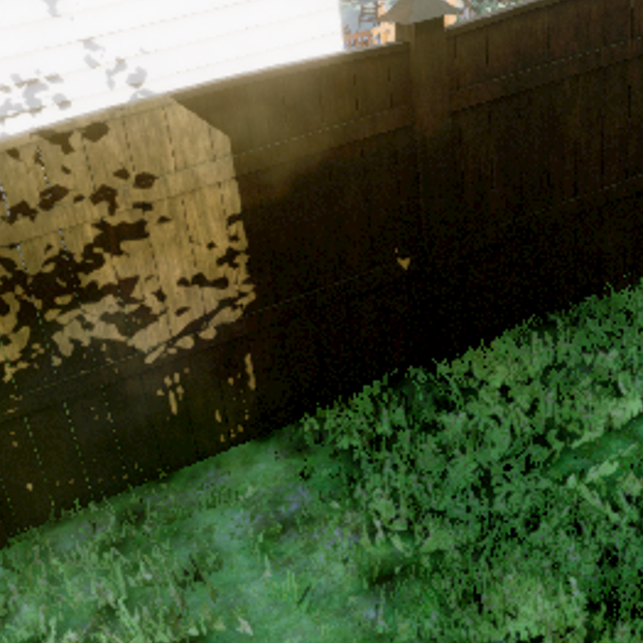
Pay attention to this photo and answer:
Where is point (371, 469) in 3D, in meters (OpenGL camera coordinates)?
(0.25, -0.85, -4.91)

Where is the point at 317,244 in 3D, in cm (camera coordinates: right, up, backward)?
(-6, 51, -496)

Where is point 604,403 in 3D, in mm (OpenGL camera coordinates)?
(1706, -466, -5304)

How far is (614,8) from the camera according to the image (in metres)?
5.36

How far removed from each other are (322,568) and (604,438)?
1908 mm

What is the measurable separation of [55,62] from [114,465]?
147 inches

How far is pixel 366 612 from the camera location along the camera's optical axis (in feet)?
13.6

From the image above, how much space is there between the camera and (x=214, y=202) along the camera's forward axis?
4495mm

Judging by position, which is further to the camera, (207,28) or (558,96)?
(207,28)

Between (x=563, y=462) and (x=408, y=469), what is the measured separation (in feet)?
2.87

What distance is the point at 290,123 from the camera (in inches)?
178

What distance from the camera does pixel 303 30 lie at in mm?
7556

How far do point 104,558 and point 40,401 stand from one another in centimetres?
97

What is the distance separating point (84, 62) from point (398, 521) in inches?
186

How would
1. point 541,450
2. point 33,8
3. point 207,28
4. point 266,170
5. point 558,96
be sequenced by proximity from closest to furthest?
point 266,170
point 541,450
point 558,96
point 33,8
point 207,28

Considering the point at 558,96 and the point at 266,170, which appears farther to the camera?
the point at 558,96

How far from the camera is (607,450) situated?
4975 mm

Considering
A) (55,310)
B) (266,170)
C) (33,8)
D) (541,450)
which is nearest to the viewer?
(55,310)

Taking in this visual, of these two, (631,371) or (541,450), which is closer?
(541,450)

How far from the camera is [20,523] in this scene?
15.6ft

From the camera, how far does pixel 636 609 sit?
4066 mm

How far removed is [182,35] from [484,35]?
3201mm

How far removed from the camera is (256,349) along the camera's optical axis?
16.6 feet
